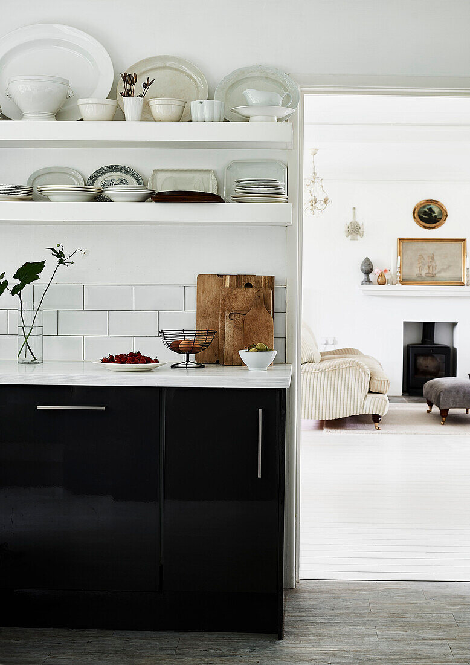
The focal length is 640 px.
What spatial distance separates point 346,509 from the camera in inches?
158

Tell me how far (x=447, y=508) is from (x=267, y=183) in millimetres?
2572

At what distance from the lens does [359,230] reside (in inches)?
338

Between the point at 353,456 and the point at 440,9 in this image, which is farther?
the point at 353,456

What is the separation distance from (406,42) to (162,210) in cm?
130

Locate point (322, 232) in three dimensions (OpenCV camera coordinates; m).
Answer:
(1.19, -1.36, 8.72)

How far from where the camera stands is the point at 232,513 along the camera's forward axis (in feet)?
7.71

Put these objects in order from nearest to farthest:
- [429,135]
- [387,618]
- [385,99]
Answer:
1. [387,618]
2. [385,99]
3. [429,135]

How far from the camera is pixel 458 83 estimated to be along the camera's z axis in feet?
9.09

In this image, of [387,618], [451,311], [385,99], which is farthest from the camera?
[451,311]

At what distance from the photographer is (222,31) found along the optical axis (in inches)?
110

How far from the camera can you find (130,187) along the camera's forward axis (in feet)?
8.55

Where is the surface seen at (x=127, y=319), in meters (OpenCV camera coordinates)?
(-0.49, -0.06, 2.88)

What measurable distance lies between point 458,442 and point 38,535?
459 centimetres

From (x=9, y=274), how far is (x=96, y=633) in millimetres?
1564

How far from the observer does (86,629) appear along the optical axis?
2426mm

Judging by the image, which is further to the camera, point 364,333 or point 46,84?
point 364,333

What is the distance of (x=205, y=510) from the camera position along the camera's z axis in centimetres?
235

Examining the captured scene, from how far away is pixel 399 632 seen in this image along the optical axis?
7.92 ft

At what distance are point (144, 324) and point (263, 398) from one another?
2.67 feet

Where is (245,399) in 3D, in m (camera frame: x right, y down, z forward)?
(0.04, 0.24, 2.32)

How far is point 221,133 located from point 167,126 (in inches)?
8.8

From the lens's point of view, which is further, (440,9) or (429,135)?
(429,135)
